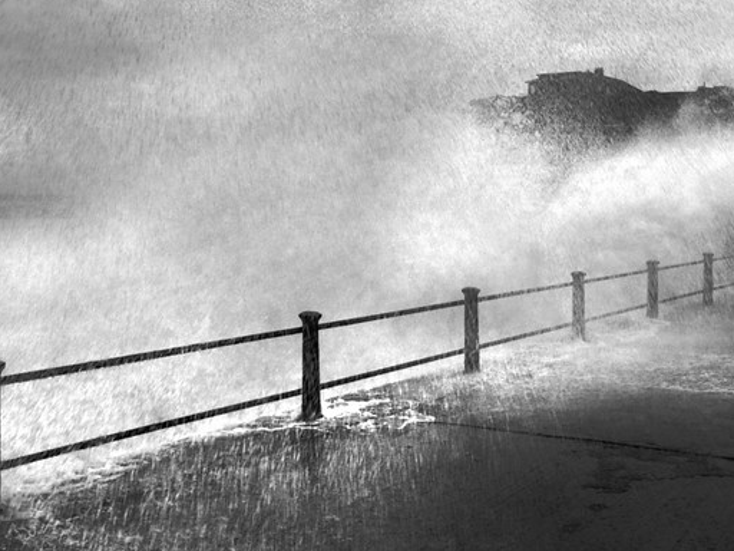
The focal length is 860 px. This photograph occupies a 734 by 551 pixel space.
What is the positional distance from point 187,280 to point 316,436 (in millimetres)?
28890

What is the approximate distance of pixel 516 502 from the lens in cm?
583

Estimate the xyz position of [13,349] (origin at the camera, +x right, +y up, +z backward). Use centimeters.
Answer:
(-1050, -219, -2649)

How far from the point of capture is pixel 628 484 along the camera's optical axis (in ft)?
20.2

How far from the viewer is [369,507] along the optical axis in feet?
19.1

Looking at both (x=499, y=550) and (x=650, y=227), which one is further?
(x=650, y=227)

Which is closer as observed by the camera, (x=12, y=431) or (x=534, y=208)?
(x=12, y=431)

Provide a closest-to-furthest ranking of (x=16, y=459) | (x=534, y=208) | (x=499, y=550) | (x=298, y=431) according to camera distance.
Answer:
(x=499, y=550) → (x=16, y=459) → (x=298, y=431) → (x=534, y=208)

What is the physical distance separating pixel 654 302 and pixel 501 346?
2.91 meters

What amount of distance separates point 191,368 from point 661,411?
41.2 feet

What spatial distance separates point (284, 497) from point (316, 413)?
7.51ft

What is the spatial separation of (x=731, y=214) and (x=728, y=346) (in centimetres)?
1776

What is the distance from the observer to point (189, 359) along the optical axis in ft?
65.2

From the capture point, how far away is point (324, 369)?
17.6 meters

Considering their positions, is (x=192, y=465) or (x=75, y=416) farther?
(x=75, y=416)

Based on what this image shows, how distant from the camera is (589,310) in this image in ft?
77.9

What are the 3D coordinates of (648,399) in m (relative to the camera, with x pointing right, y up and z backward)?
(2.96, -1.31, -8.89)

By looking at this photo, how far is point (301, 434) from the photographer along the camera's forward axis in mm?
7806

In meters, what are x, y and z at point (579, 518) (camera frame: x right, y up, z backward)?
(1.37, -1.56, -5.49)

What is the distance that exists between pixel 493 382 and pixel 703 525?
4.89 m

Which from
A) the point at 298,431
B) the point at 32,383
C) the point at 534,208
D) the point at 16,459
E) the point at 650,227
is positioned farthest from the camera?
the point at 534,208

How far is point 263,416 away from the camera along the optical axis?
28.1 feet

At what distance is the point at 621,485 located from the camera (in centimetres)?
613
